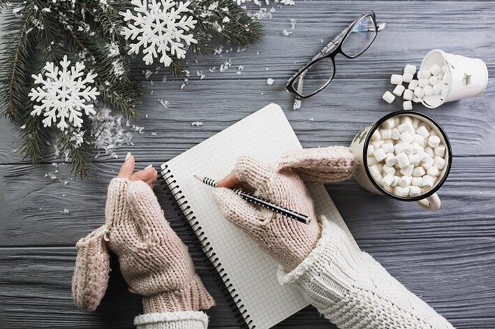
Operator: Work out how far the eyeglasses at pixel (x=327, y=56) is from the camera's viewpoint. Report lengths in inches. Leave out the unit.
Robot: 32.3
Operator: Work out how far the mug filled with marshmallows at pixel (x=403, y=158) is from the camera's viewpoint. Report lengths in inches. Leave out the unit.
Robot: 29.3
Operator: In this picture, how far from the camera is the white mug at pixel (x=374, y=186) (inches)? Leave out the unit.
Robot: 29.8
